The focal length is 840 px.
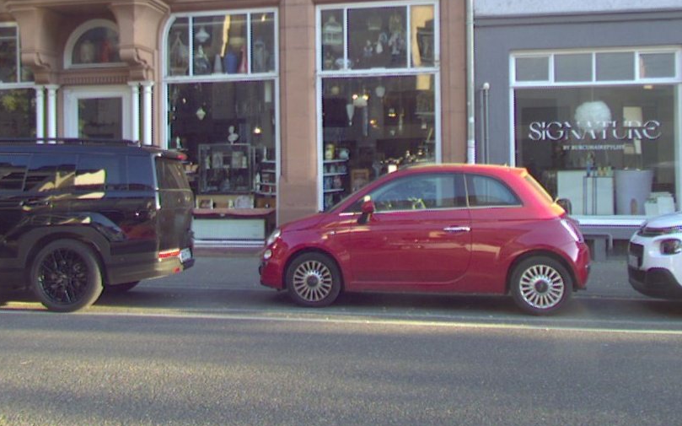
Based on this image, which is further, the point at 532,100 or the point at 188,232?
the point at 532,100

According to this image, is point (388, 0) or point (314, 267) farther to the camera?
point (388, 0)

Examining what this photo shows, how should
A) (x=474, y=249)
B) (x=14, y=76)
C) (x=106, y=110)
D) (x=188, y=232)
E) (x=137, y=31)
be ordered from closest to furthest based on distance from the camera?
(x=474, y=249) < (x=188, y=232) < (x=137, y=31) < (x=14, y=76) < (x=106, y=110)

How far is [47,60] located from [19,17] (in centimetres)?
80

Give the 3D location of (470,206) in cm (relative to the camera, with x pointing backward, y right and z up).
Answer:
(-879, 130, 8)

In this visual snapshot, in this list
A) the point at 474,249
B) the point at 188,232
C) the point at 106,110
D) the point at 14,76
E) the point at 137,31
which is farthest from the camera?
the point at 106,110

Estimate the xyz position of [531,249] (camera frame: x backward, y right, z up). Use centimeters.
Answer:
(-853, 184, -33)

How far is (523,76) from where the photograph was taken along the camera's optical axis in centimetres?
1272

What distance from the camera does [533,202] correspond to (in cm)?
870

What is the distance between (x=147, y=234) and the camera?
27.5ft

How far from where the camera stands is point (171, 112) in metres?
13.6

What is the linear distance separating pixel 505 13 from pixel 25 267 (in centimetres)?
782

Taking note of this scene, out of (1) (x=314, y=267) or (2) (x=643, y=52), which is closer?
(1) (x=314, y=267)

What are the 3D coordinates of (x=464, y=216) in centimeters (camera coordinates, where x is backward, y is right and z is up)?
(-872, 123, -3)

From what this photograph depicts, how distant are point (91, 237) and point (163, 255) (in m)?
0.77

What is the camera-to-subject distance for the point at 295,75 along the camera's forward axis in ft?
42.4

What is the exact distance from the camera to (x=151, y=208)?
817 cm

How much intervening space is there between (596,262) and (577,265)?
2.01ft

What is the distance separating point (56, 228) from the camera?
8229 mm

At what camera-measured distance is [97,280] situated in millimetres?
8347

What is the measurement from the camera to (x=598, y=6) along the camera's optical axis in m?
12.4

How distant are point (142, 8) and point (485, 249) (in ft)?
21.9

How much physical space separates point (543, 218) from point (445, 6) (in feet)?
16.8
